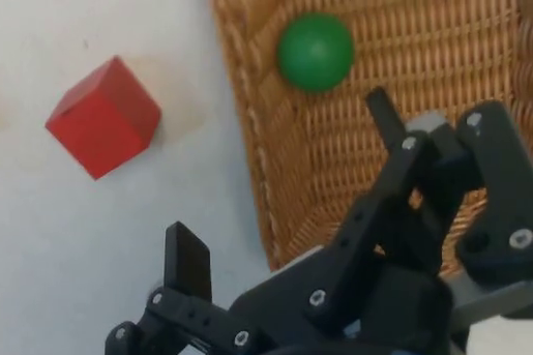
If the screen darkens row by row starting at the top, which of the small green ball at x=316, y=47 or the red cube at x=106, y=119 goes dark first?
the small green ball
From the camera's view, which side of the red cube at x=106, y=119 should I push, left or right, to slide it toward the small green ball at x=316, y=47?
left
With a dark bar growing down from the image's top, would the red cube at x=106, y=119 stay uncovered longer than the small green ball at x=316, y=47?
yes
